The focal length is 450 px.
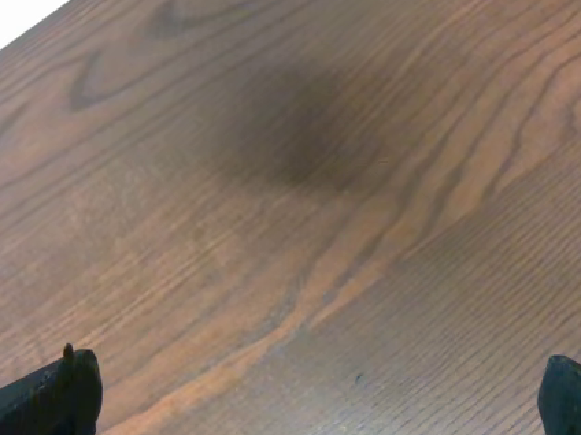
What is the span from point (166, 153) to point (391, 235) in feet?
0.59

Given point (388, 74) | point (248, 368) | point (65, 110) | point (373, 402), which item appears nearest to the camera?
point (373, 402)

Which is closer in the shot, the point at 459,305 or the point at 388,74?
the point at 459,305

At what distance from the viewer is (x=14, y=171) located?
0.37 metres

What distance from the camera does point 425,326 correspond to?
0.27m

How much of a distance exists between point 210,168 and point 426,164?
0.510 feet

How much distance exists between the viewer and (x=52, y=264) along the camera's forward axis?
1.117ft

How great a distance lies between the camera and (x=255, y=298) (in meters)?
0.30

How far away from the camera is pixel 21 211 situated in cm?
35.8

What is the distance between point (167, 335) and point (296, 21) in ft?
0.83

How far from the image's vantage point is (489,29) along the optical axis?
1.031 ft

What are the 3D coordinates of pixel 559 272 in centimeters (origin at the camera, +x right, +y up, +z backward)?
(16.8, -3.5, -26.5)

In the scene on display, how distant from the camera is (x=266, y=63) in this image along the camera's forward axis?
0.34m

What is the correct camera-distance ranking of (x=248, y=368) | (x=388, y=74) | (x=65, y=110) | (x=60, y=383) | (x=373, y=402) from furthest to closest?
(x=65, y=110), (x=388, y=74), (x=248, y=368), (x=373, y=402), (x=60, y=383)

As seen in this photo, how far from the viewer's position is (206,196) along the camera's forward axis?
1.077ft

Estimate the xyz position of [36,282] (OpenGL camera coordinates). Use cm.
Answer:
(-18.8, -4.8, -34.0)

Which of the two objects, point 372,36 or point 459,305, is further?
point 372,36

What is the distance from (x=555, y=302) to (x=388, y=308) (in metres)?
0.10

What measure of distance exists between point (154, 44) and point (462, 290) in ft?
1.00

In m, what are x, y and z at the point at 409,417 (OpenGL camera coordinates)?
(0.072, -0.122, -0.263)

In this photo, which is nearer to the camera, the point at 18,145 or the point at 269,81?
the point at 269,81

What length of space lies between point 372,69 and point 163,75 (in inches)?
6.48

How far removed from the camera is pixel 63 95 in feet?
1.24
